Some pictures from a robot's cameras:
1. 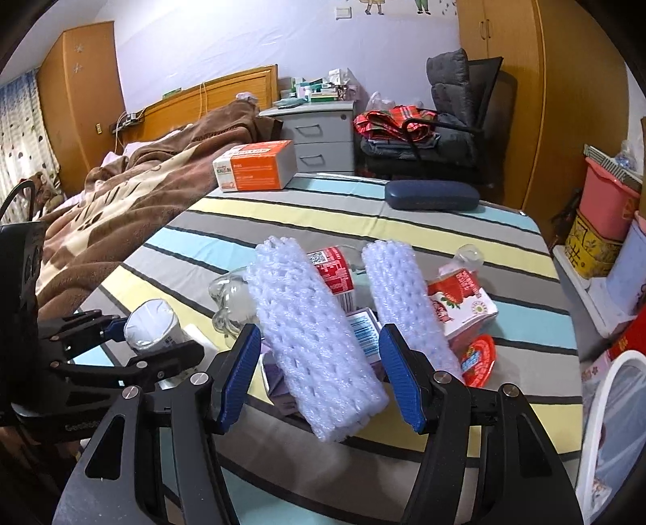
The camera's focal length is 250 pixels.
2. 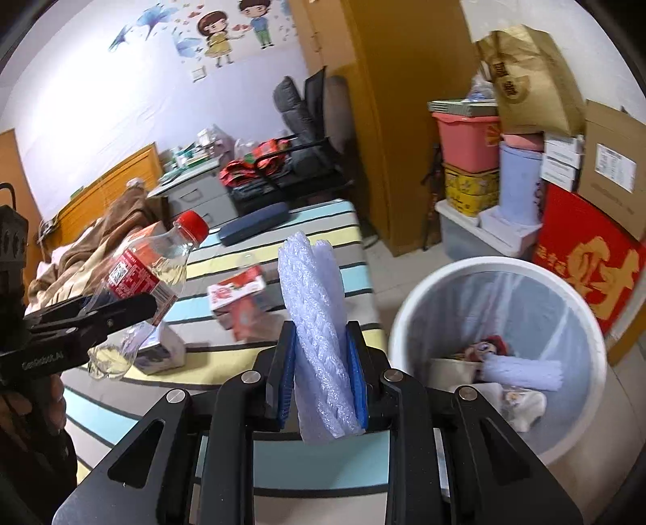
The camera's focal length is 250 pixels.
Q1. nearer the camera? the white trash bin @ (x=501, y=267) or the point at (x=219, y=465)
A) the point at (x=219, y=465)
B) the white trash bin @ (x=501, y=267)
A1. A

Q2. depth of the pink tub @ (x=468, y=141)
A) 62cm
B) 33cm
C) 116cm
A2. A

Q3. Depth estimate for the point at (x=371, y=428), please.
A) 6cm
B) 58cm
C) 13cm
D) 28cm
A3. A

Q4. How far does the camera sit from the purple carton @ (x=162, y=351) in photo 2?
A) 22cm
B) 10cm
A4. A

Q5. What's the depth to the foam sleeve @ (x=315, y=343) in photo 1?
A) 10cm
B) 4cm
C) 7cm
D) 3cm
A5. A

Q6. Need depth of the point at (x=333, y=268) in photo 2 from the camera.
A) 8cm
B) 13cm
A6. B

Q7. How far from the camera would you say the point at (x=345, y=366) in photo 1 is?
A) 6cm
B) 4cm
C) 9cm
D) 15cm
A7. C

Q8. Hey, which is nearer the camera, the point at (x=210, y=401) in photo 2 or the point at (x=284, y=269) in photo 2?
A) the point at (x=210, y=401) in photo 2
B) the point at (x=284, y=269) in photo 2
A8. A

